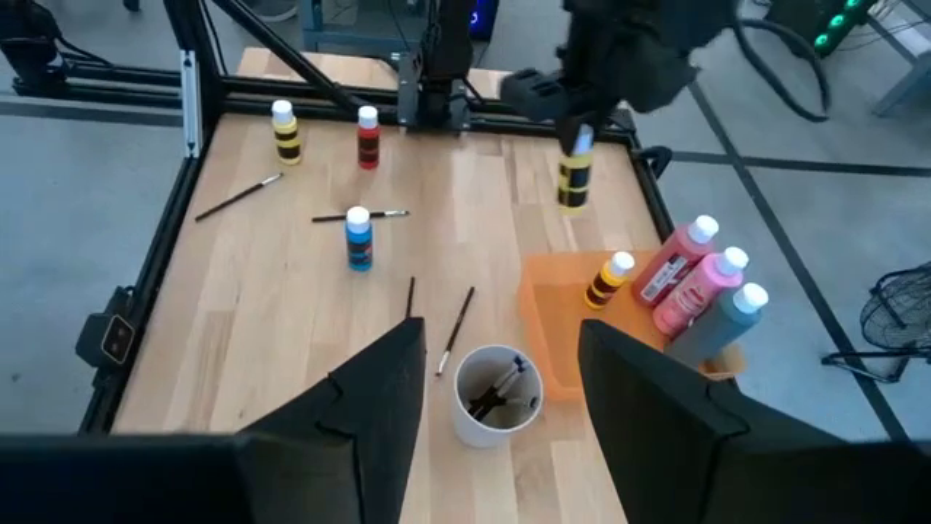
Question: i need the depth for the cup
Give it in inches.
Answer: 19.1

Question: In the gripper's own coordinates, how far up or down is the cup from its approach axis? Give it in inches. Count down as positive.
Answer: +8.5

